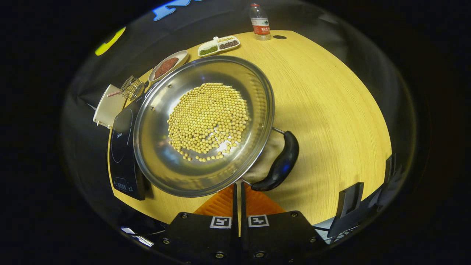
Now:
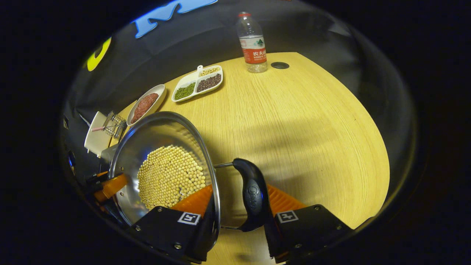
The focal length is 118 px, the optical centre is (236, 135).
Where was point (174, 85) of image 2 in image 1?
[195, 50]
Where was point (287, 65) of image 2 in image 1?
[285, 37]
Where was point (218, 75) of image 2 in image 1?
[235, 40]
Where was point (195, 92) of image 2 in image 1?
[219, 49]
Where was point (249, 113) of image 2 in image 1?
[264, 58]
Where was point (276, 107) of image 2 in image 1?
[280, 56]
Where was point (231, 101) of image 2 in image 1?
[250, 53]
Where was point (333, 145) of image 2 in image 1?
[319, 74]
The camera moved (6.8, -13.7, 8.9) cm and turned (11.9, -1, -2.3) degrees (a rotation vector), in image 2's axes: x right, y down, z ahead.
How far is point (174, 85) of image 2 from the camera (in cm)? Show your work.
Same point in image 1: (195, 50)
Lens distortion: too large to triangulate
Depth by eye ≈ 37.3 cm
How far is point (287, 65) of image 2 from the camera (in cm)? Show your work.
Same point in image 1: (285, 37)
Lens distortion: too large to triangulate
Depth by eye ≈ 27.6 cm
